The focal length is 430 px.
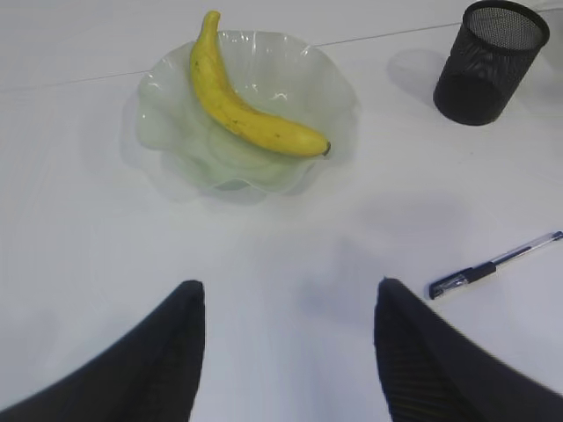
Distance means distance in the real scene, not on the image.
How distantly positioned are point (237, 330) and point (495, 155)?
32.5cm

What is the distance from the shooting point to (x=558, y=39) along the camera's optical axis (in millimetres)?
577

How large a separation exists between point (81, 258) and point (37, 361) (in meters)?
0.090

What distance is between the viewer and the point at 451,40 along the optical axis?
573 mm

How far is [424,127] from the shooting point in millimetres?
487

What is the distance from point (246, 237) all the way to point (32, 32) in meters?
0.413

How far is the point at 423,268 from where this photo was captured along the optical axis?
15.48 inches

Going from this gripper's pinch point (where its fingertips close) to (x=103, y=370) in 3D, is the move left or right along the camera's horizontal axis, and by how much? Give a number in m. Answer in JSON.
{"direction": "left", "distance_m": 0.033}

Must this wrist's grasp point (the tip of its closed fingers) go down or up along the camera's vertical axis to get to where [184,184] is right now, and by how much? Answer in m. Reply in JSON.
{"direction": "up", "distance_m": 0.044}

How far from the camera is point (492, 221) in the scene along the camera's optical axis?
0.422 m

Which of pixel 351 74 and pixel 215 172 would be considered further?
pixel 351 74

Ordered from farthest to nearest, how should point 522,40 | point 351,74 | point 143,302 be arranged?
point 351,74, point 522,40, point 143,302

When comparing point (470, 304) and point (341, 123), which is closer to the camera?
point (470, 304)

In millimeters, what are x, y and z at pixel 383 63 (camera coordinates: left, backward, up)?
(-126, -544, 166)

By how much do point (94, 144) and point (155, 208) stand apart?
11.0 cm

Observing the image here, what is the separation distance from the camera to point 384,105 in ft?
1.655

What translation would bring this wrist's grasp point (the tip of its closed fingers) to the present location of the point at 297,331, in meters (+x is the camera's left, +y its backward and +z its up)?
(-0.011, -0.240, -0.080)

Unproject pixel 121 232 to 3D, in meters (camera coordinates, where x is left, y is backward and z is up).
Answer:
(0.150, -0.408, -0.034)

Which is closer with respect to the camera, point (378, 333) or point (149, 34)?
point (378, 333)

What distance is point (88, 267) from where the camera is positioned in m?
0.388

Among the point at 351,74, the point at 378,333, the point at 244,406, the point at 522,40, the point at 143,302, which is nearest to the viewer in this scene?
the point at 378,333

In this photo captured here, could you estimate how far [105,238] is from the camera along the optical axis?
0.404m

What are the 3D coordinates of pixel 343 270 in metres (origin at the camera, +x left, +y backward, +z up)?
(-0.055, -0.391, -0.067)

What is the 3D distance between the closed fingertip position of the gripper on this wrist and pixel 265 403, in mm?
245

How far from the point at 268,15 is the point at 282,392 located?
1.567ft

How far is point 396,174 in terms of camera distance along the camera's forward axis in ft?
1.477

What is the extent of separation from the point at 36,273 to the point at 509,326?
0.409 metres
